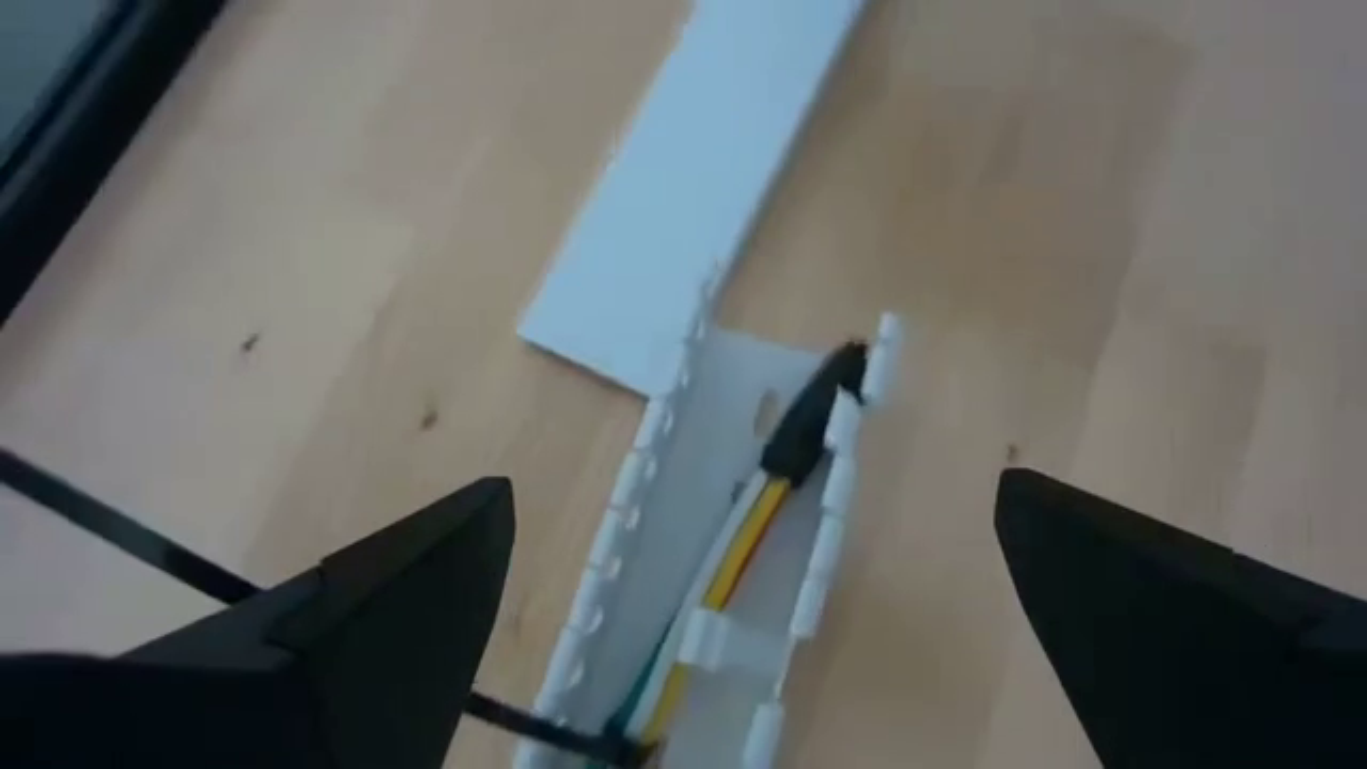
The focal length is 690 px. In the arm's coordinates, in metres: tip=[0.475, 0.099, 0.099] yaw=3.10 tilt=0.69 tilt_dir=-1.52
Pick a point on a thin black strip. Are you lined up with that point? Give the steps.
Thin black strip: pixel (26, 477)
Spot straight below the gripper: (750, 562)
Gap right in the image ~ -0.235 m
Gap up in the image ~ 0.028 m
Image right, in the arm's axes = (cos(yaw), sin(yaw)) = (cos(3.10), sin(3.10)) = (-0.999, 0.042)
Image up, in the arm's axes = (-sin(yaw), cos(yaw)) = (-0.042, -0.999)
Move = gap right * image right + gap up * image up = -0.235 * (-0.999, 0.042) + 0.028 * (-0.042, -0.999) = (0.234, -0.038) m
Target = tip + move = (0.475, 0.099) + (0.234, -0.038) = (0.709, 0.061) m
Length of the move = sqrt(0.234**2 + (-0.038)**2) = 0.237 m
Lined up (within 0.02 m)? 0.237 >= 0.02, so no
